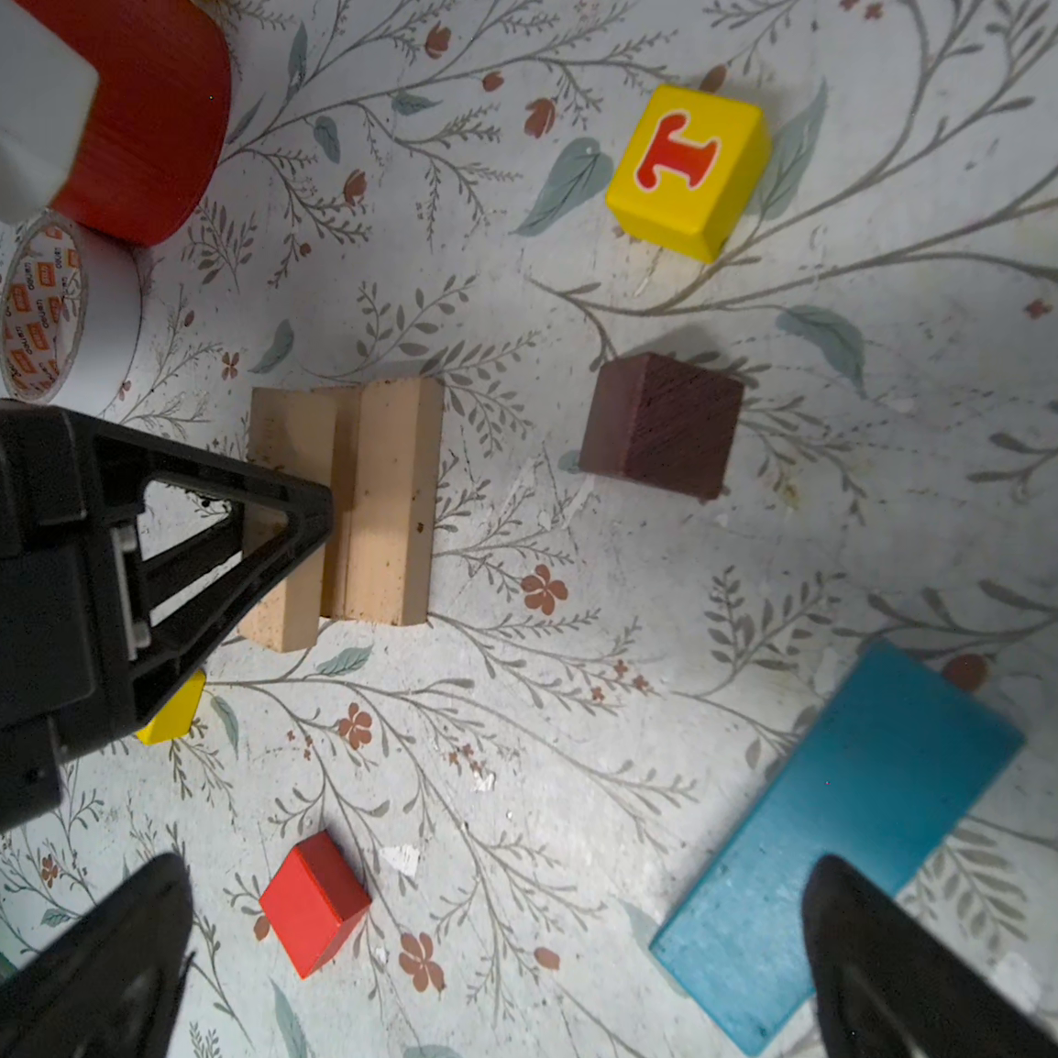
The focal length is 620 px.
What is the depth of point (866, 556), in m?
0.144
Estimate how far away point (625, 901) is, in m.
0.170
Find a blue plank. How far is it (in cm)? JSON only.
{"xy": [849, 837], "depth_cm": 13.2}
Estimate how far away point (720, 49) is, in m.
0.166
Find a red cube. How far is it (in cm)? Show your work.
Location: (313, 899)
Opposite edges: (273, 930), (356, 874)
Size in the image = √((356 - 273)² + (930 - 874)²) = 100 px
Real size ≈ 3.4 cm
Depth = focal length · real size / size in the image = 620 · 3.4 / 100 = 21.1 cm
